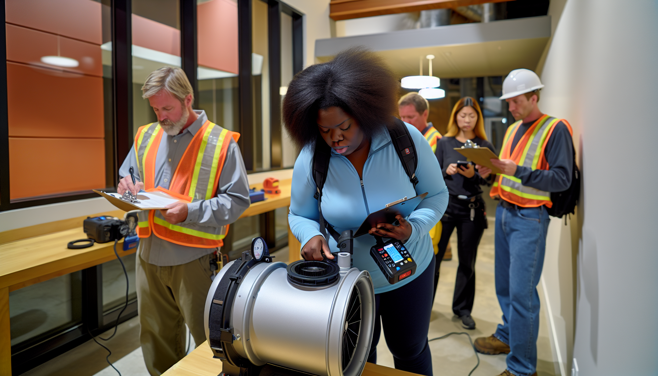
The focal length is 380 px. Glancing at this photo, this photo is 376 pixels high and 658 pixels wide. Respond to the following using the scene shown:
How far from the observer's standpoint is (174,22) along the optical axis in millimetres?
3354

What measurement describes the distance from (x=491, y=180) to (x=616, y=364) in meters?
1.69

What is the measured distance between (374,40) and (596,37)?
3933 millimetres

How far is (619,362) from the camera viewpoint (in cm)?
102

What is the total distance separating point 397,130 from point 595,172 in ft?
2.92

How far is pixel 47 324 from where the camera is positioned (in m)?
2.35

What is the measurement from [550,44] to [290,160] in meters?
3.27

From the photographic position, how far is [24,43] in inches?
86.0

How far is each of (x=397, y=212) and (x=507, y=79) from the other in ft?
4.77

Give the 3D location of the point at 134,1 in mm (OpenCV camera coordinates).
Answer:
(-1483, -1422, 2861)

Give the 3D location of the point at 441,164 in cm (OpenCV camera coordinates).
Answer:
(84, -17, 281)

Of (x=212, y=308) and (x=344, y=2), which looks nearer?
(x=212, y=308)

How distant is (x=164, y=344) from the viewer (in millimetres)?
1667

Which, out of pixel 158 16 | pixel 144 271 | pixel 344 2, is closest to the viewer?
pixel 144 271

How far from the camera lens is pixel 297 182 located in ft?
4.01

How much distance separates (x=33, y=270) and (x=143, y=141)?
0.70 metres

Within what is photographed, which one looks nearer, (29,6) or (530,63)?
(29,6)

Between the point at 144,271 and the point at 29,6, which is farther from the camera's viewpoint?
the point at 29,6

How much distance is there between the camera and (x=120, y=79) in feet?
8.78

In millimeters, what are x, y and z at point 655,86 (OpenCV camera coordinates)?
(720, -224, 826)

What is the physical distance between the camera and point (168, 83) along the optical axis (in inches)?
60.6

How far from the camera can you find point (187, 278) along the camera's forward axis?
1.57 metres

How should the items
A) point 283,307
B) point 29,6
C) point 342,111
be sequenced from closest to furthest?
point 283,307 < point 342,111 < point 29,6
